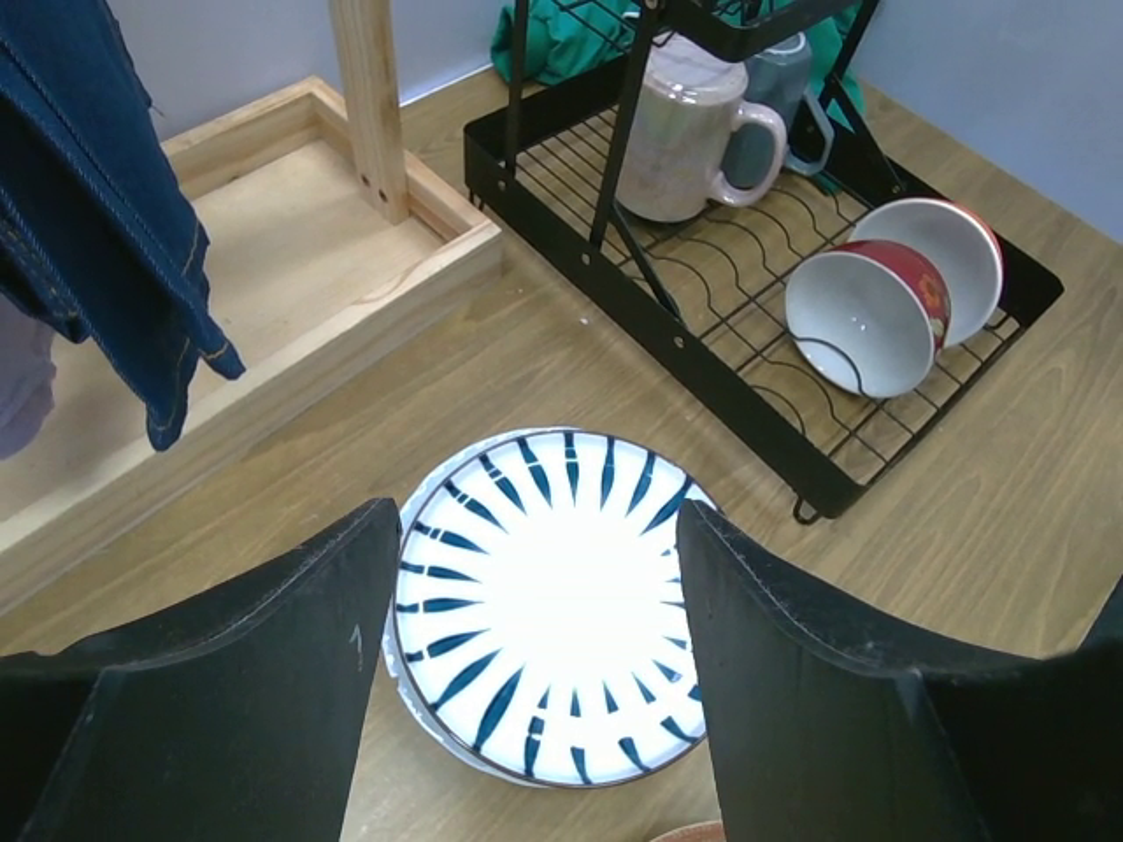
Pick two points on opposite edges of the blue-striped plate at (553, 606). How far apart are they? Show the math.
Physical span ≈ 20.1 cm
Edge pixels: (541, 784), (554, 428)
Span in the image = sqrt((554 - 541)^2 + (784 - 428)^2) = 356 px
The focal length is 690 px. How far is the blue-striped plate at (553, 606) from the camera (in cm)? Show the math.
Distance from the camera = focal length * physical span / span in the image = 690 * 20.1 / 356 = 39.0 cm
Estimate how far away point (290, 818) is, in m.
0.092
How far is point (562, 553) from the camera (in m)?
0.407
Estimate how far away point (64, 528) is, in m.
0.384
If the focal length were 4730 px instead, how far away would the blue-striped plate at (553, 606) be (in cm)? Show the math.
Distance from the camera = focal length * physical span / span in the image = 4730 * 20.1 / 356 = 267.1 cm
